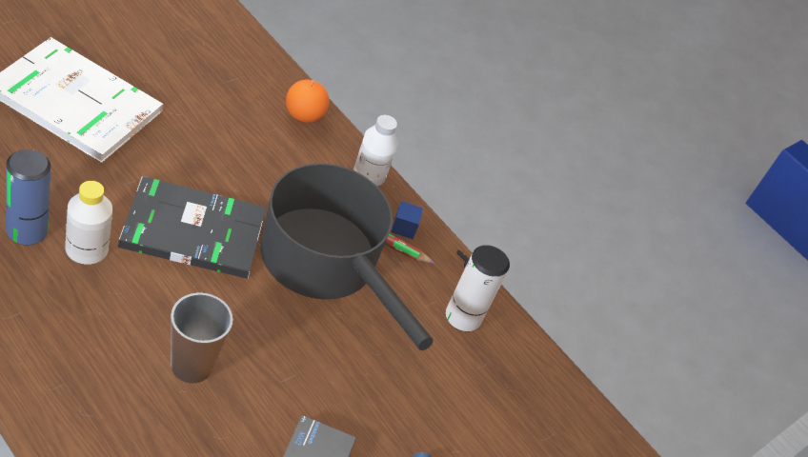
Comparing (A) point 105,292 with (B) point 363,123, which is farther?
(B) point 363,123

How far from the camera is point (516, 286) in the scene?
288.9 cm

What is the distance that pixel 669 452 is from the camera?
267.2 cm

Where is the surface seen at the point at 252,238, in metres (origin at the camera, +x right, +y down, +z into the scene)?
(-0.211, 0.014, 1.610)

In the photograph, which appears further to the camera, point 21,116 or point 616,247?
point 616,247

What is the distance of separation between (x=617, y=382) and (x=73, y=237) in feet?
5.314

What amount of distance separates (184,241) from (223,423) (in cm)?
27.8

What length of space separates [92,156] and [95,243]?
198mm

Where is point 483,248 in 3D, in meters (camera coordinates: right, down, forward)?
(0.106, 0.026, 1.546)

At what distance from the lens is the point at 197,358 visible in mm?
1401

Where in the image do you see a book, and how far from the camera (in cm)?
(76, 99), 169.6 cm

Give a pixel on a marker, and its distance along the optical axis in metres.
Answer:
(407, 249), 1.671 metres

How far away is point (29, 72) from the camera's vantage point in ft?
5.601

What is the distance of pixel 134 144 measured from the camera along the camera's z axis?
1691 millimetres

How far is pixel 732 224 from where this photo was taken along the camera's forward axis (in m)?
3.247

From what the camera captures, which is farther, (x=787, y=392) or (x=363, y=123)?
(x=363, y=123)

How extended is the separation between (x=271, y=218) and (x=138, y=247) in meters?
0.183

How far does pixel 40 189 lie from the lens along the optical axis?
4.769 feet

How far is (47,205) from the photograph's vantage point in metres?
1.492
